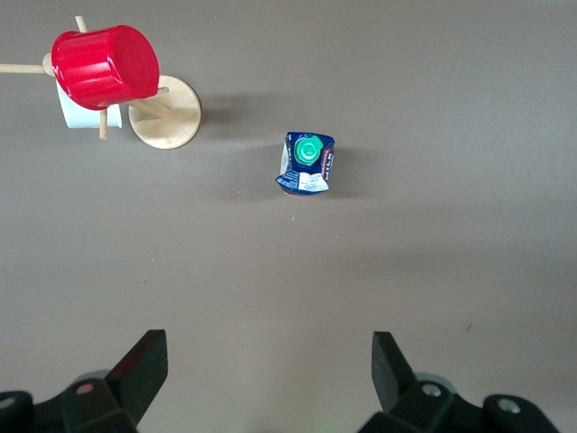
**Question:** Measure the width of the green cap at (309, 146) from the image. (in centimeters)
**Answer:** 3.5 centimeters.

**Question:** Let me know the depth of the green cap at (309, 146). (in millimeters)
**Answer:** 429 millimeters.

